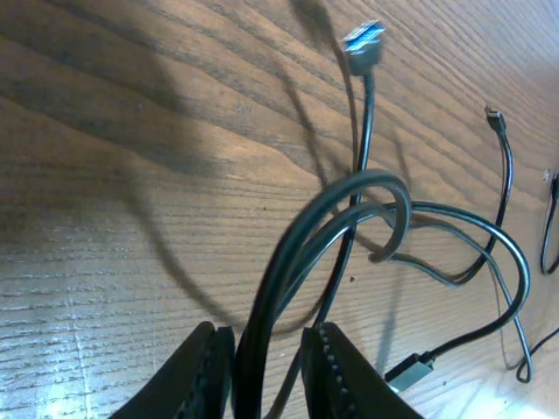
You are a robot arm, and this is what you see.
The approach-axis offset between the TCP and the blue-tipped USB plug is 5 inches.
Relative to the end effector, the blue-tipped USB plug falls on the right.
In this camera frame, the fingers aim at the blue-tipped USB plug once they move up.
